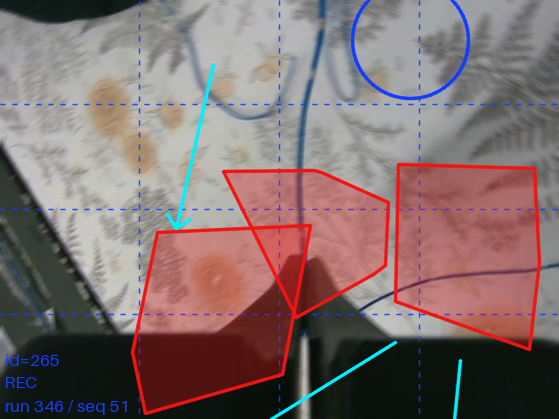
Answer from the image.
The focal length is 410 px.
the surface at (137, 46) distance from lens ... 27.7 centimetres
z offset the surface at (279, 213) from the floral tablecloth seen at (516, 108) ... 6.5 centimetres
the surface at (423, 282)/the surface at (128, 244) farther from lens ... the surface at (128, 244)
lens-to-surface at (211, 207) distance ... 26.9 centimetres
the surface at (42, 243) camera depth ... 35.3 centimetres
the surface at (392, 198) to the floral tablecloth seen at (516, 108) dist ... 7.3 centimetres
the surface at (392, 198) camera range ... 21.5 centimetres
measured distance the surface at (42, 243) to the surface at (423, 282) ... 31.0 centimetres
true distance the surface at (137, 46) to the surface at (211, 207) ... 11.8 centimetres
